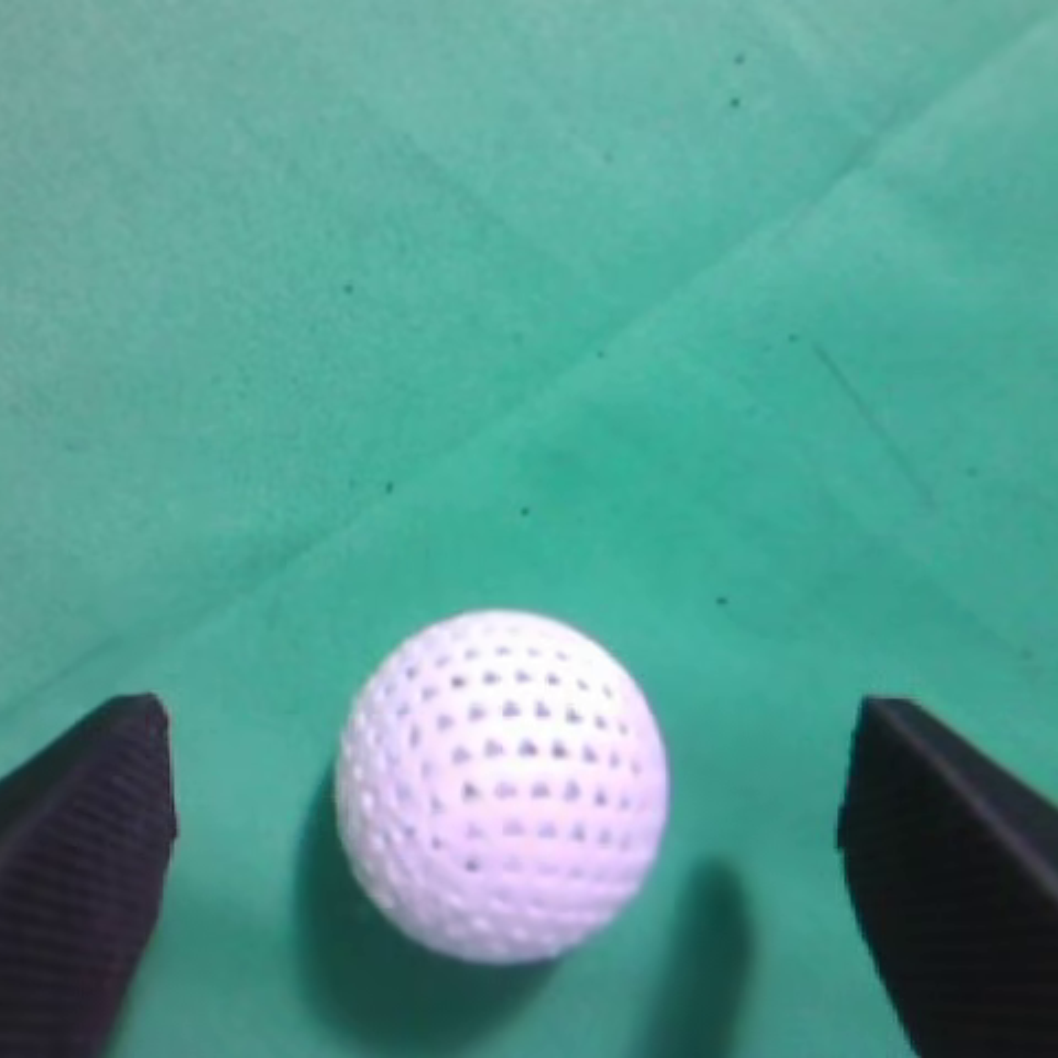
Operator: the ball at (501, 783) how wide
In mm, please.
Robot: 38
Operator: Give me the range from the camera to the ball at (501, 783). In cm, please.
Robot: 11.4
